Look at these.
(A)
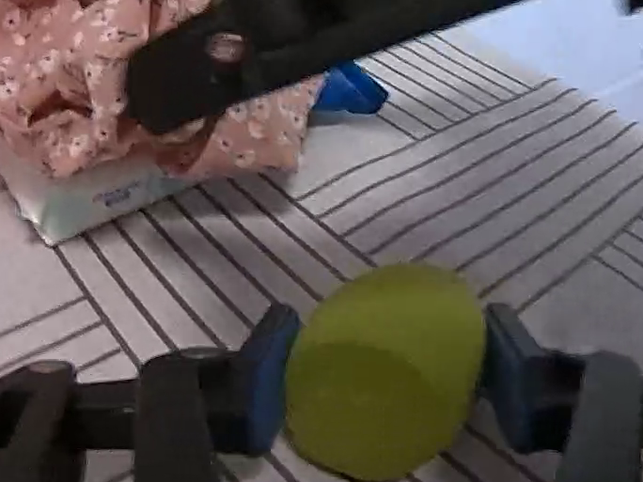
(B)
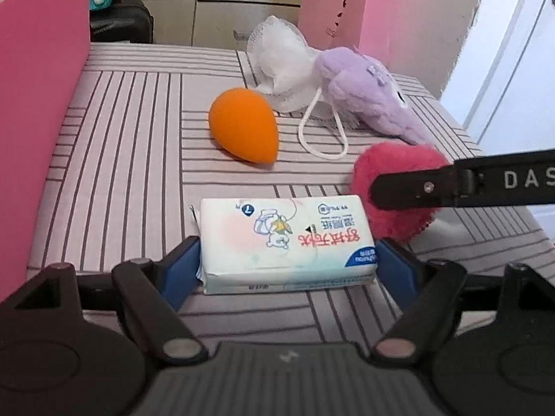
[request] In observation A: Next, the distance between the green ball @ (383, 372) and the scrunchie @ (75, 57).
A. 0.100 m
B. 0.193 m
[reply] A
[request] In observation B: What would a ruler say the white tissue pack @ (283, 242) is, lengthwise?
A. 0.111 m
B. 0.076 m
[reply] B
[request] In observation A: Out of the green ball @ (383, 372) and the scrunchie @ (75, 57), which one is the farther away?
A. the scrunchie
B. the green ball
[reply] A
